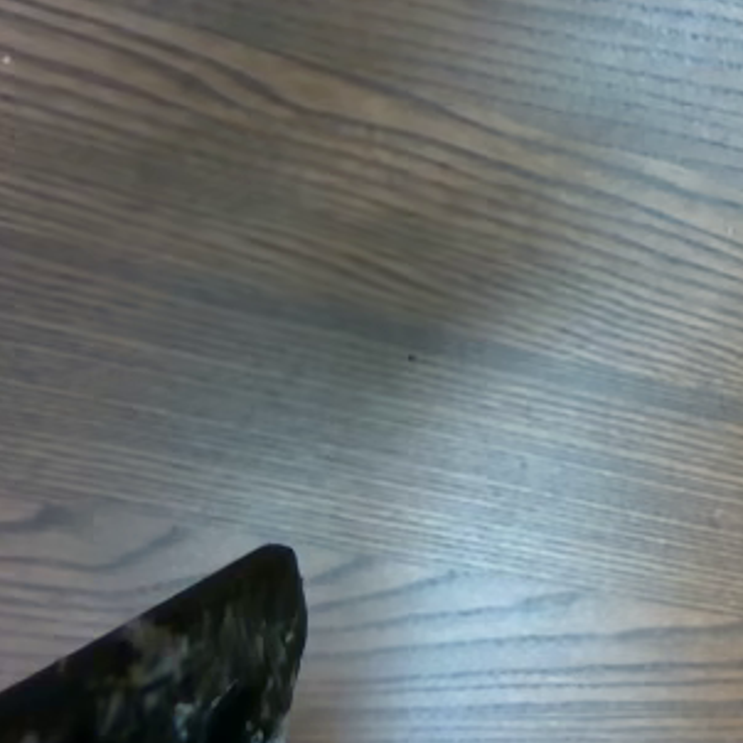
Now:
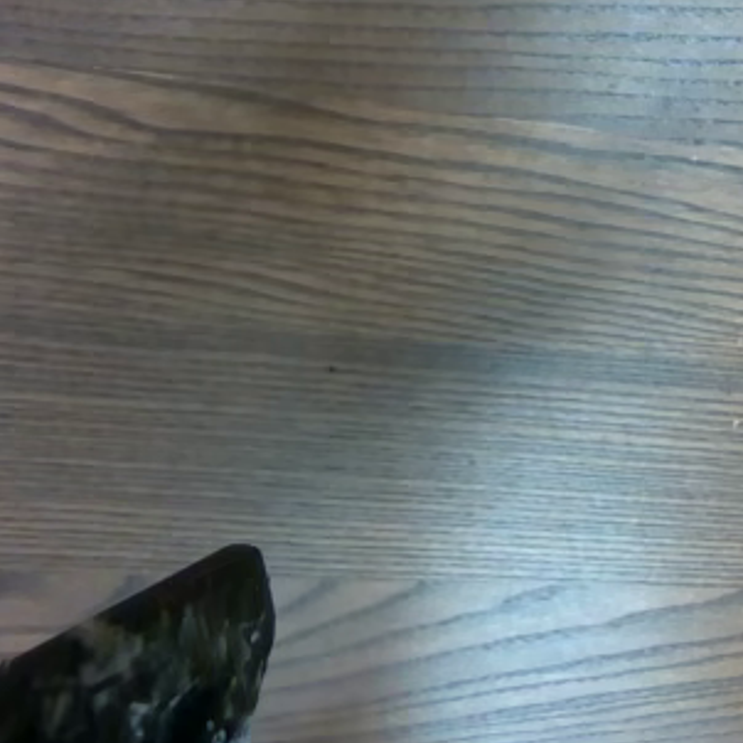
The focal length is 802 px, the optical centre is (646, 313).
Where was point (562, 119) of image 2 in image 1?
[673, 160]
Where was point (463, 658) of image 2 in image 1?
[475, 650]
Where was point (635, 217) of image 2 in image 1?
[721, 261]
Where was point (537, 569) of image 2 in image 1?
[563, 574]
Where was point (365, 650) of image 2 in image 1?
[384, 630]
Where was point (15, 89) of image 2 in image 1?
[172, 48]
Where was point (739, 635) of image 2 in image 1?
[735, 663]
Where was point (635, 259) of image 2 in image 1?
[713, 299]
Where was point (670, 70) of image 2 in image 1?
out of view
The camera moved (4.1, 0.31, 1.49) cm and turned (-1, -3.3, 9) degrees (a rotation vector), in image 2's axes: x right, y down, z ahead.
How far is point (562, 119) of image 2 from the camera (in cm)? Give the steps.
In image 1: (673, 160)
Lens distortion: small
With the camera's turn undone = (673, 160) rotated by (1, 3.3, -9) degrees = (694, 139)
Shift in x = 694 - 562 = 132 px
Pixels from centre = 694 - 646 = 48 px
Depth = (focal length · move right - pixels from centre · move ahead) / shift = (802 · 4.1 - 48 · 1.49) / 132 = (3288.2 - 71.52) / 132 = 3216.68 / 132 = 24.4 cm
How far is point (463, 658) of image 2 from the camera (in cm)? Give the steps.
In image 1: (475, 650)
Lens distortion: small
With the camera's turn undone = (475, 650) rotated by (1, 3.3, -9) degrees = (576, 649)
Shift in x = 576 - 463 = 113 px
Pixels from centre = 576 - 646 = -70 px
Depth = (focal length · move right - pixels from centre · move ahead) / shift = (802 · 4.1 - (-70) · 1.49) / 113 = (3288.2 - (-104.3)) / 113 = 3392.5 / 113 = 30.0 cm
